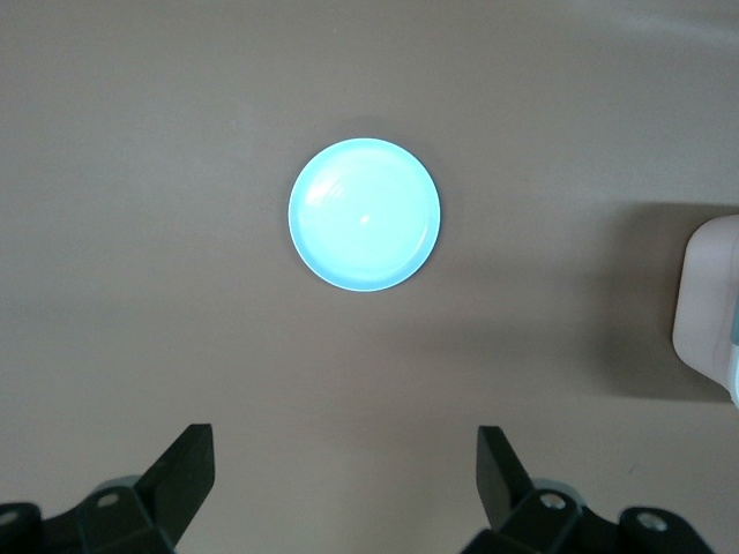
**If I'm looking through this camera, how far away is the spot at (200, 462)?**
5.5 in

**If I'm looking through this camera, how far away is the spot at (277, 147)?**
21.8 in

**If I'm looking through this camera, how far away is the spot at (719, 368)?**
19.1 in

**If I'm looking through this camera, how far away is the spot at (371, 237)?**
22.1 in

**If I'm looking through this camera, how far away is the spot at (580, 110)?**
21.4 in

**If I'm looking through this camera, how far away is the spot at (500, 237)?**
22.3 in

